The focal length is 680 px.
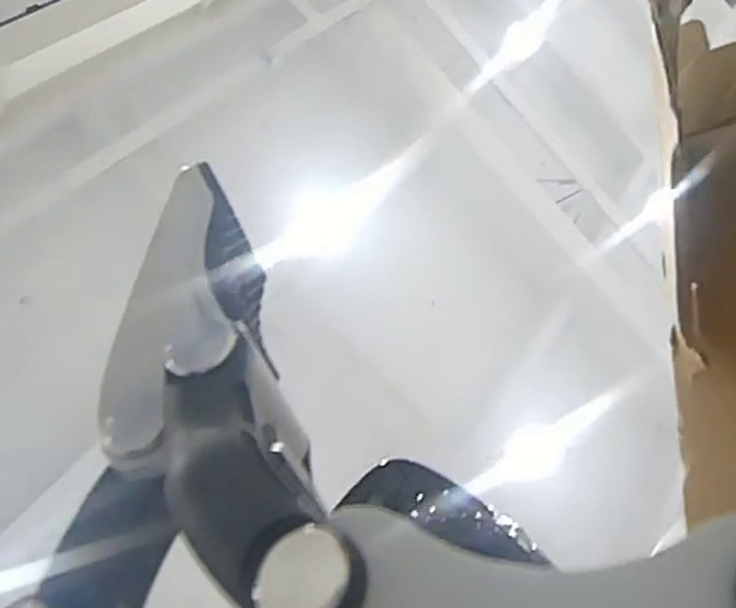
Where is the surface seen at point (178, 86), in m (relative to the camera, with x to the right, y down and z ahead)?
(-0.993, -1.146, 3.805)

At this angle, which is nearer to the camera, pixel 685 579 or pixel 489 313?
pixel 685 579

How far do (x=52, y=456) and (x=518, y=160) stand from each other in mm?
2873

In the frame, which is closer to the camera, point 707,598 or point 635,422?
point 707,598

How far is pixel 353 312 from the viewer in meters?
3.90

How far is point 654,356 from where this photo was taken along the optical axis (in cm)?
430.2

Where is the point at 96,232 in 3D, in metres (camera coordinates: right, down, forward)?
(-1.271, -0.353, 3.671)

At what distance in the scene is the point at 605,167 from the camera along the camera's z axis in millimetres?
4429

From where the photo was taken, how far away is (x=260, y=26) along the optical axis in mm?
3955

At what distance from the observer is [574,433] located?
4.11 meters

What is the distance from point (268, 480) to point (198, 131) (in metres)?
3.94

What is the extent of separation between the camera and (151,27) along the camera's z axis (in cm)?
372.2

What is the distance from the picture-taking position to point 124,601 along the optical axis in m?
0.08

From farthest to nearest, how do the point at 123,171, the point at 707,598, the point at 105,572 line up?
the point at 123,171
the point at 105,572
the point at 707,598

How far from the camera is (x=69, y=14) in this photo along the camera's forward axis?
10.669ft

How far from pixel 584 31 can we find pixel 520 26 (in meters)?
0.57

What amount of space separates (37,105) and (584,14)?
354.7 cm

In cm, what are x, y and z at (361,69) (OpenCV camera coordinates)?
(-2.1, -138.8, 408.5)

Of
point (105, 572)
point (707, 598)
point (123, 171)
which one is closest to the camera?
point (707, 598)

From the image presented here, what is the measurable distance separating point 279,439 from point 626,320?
4547 millimetres

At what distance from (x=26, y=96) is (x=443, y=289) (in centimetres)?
234.9

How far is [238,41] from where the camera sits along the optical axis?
391.2cm

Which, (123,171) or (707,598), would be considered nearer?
(707,598)
